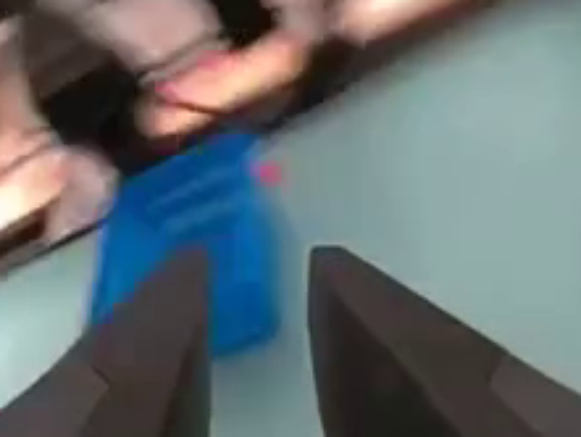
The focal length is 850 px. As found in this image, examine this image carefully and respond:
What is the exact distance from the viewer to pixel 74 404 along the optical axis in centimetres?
6.5

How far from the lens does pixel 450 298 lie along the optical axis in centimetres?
46.4

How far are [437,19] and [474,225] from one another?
0.729 feet

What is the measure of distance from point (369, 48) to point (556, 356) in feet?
1.06

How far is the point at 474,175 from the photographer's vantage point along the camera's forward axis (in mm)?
521

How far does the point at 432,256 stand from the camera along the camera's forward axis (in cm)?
49.2

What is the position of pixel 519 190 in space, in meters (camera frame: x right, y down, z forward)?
(0.126, -0.017, 0.497)

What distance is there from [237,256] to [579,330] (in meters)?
0.19

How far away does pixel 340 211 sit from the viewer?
21.91 inches

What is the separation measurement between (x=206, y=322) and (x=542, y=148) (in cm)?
45.5

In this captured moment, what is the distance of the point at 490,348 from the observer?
0.08m

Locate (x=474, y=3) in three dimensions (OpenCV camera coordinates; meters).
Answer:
(0.136, -0.162, 0.648)

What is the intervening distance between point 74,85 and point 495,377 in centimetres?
57.5

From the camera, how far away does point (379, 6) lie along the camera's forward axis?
693 millimetres

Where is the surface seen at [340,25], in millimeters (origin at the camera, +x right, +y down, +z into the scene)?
(40, -159, 698)

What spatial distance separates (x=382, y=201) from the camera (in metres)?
0.55

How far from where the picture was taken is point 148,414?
64 mm
